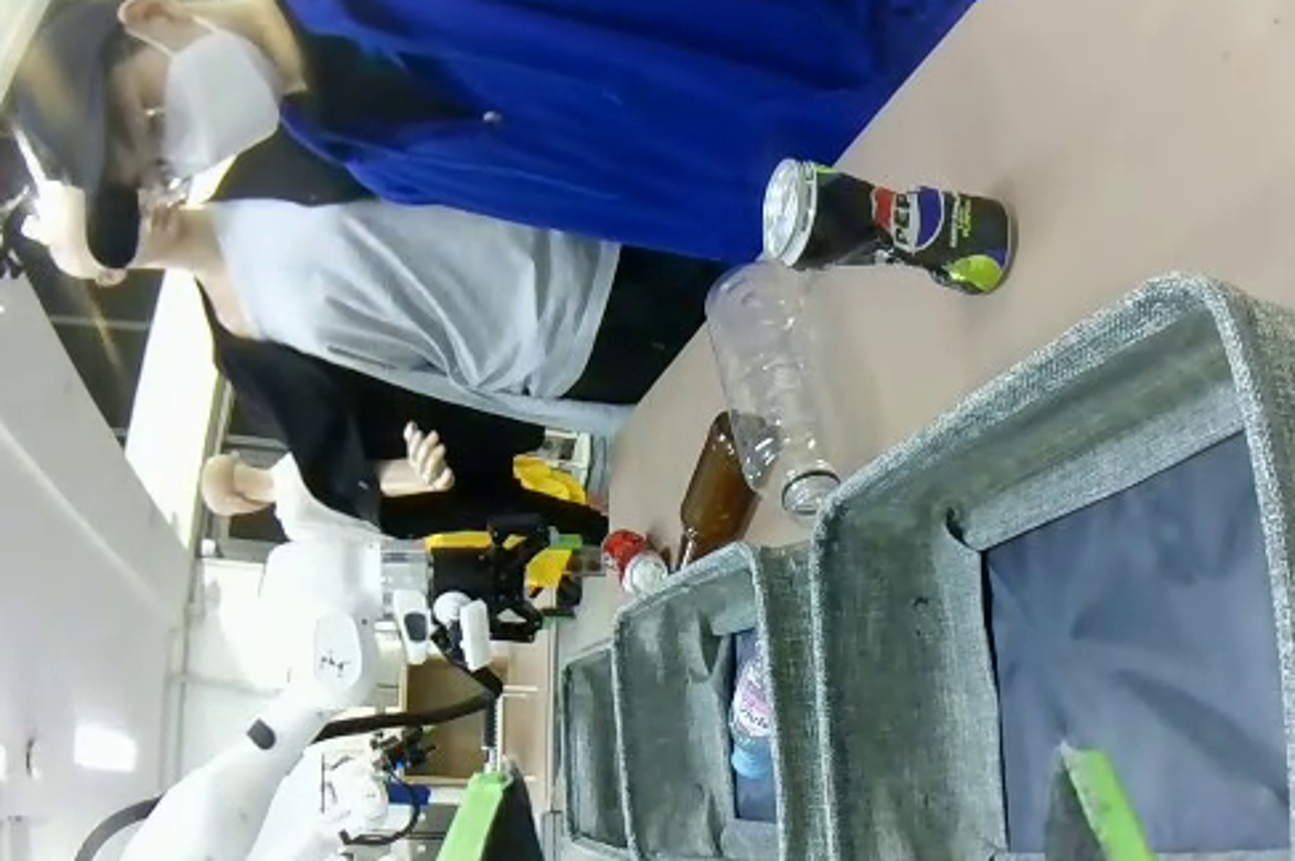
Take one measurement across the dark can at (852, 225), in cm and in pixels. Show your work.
Physical span ≈ 13.7 cm
Edge pixels: (765, 208), (1010, 256)
Apparent span = sqrt((1010 - 765)^2 + (256 - 208)^2) = 250 px
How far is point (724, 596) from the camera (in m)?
0.736
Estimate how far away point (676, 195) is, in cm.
83.0
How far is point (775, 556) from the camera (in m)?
0.575
